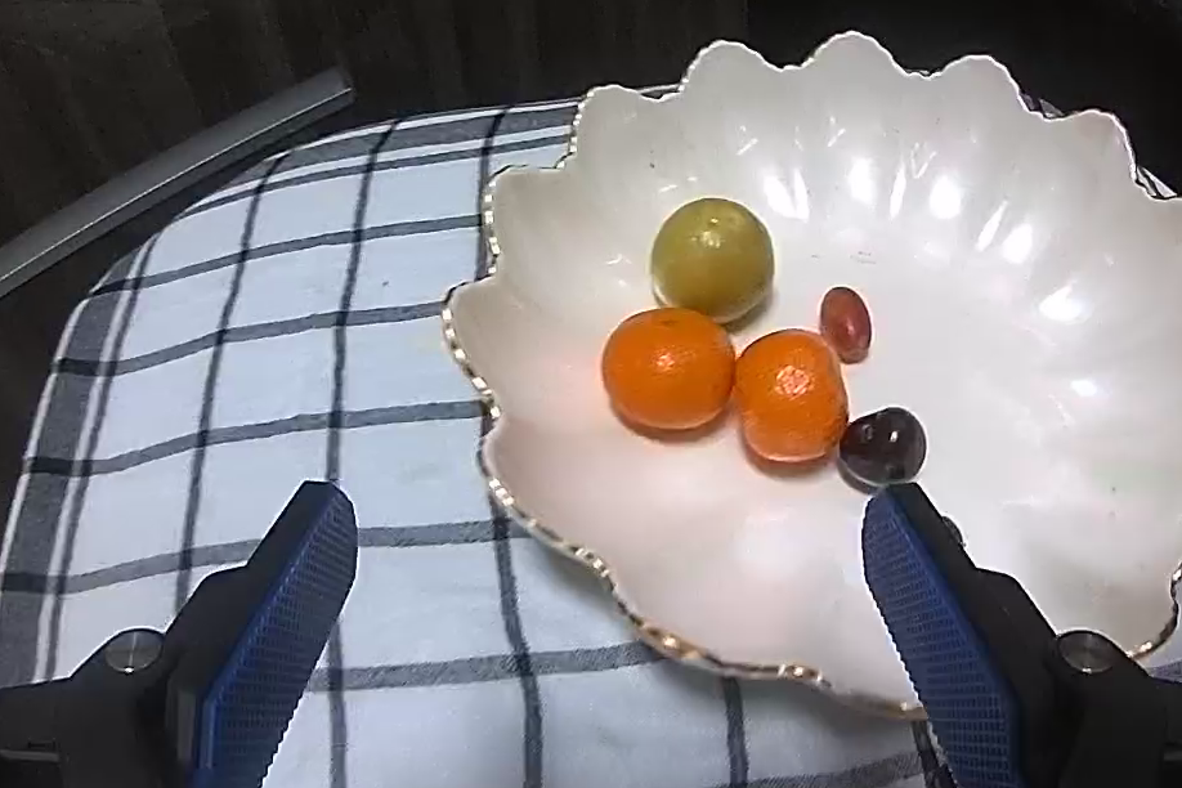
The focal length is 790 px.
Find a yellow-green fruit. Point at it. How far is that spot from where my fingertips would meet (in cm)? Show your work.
Where the fingertips would meet: pixel (608, 494), depth ≈ 13.1 cm
Yellow-green fruit: pixel (715, 260), depth ≈ 28.7 cm
Forward = object depth - fingertip depth = 28.7 - 13.1 = 15.6 cm
Right of the fingertips ≈ 3.9 cm
Down from the fingertips ≈ -4.5 cm
Distance = √(forward² + right² + down²) = √(15.6² + 3.9² + (-4.5)²) = 16.7 cm
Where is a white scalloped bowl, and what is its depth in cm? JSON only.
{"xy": [1057, 335], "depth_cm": 29.0}
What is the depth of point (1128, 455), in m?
0.238
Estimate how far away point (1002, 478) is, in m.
0.253
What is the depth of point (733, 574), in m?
0.236
